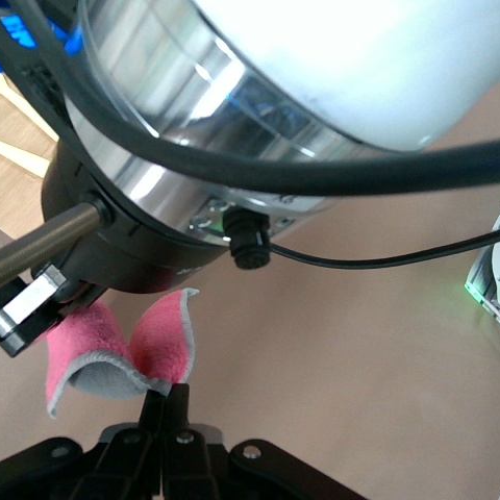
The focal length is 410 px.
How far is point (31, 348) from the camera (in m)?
0.490
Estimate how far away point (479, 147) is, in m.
0.064
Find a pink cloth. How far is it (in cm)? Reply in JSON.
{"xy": [91, 358], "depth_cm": 17.4}
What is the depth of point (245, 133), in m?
0.094
